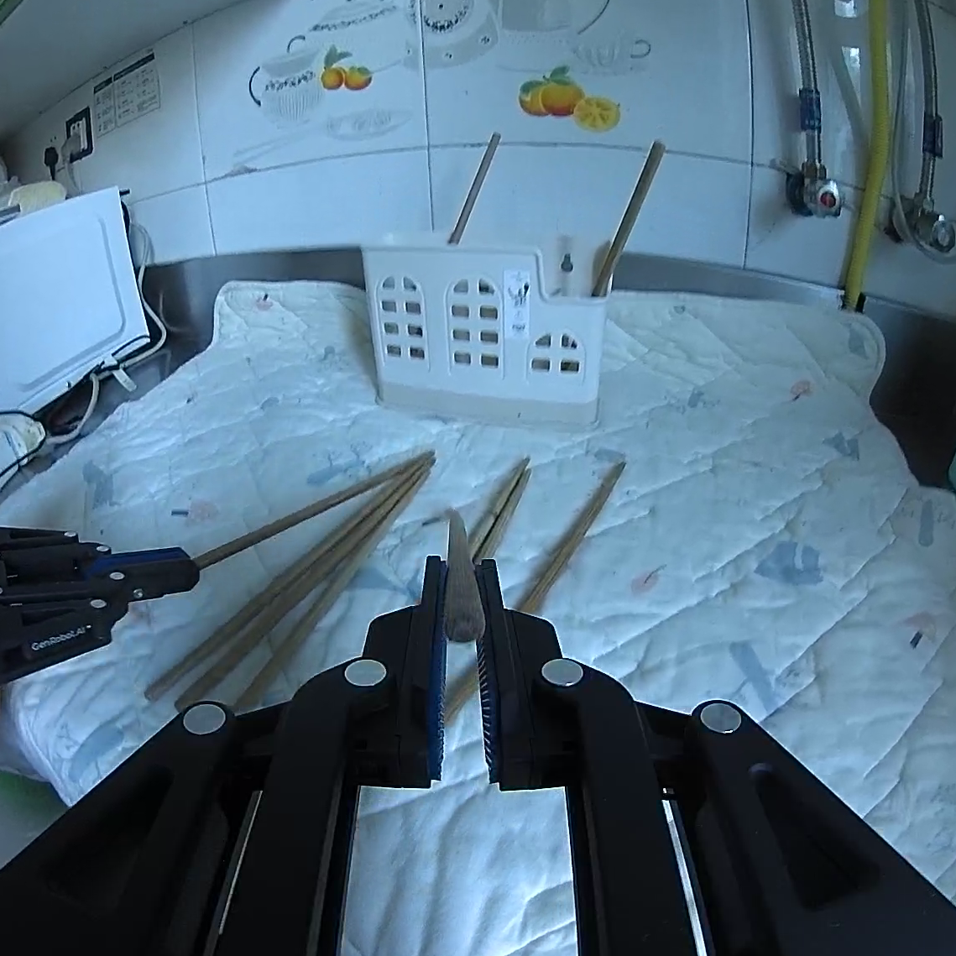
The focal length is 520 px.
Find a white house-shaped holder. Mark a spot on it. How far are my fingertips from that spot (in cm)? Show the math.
Where the fingertips would meet: at (457, 587), depth ≈ 12.9 cm
White house-shaped holder: at (481, 327), depth ≈ 38.1 cm
Forward = object depth - fingertip depth = 38.1 - 12.9 = 25.2 cm
Right of the fingertips ≈ 2.0 cm
Down from the fingertips ≈ -12.4 cm
Total distance = sqrt(forward^2 + right^2 + down^2) = sqrt(25.2^2 + 2.0^2 + (-12.4)^2) = 28.2 cm
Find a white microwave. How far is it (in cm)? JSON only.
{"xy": [28, 310], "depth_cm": 45.3}
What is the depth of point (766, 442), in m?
0.370
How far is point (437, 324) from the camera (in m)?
0.393
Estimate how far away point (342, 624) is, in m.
0.250
